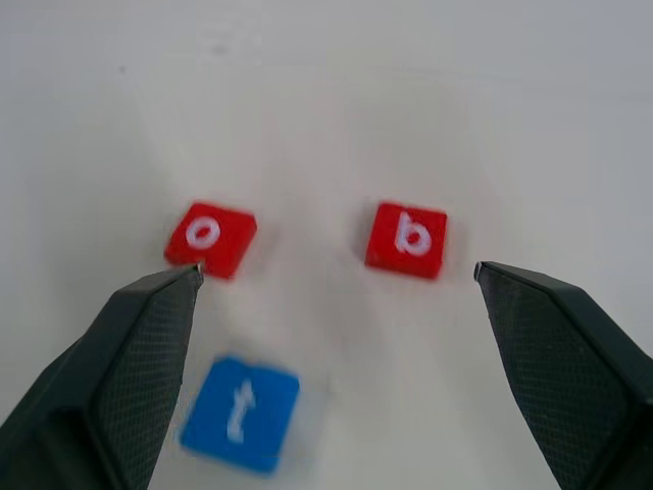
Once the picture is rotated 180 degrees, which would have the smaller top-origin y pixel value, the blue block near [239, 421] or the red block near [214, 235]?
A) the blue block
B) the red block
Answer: A
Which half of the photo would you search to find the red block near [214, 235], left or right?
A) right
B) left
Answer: B
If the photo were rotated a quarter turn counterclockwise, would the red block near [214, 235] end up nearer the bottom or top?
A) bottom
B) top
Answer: A
